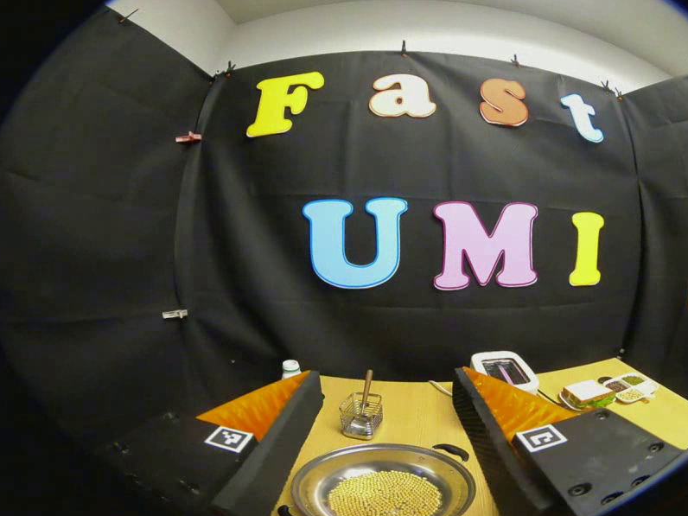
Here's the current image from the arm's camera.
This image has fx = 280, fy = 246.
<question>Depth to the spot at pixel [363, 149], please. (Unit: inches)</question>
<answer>34 in</answer>
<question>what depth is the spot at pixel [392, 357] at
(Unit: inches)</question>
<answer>35 in</answer>
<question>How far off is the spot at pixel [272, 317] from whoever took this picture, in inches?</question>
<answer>36 in</answer>
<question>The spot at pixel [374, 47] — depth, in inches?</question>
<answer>32 in</answer>
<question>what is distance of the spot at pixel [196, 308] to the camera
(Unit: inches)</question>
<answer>36 in</answer>
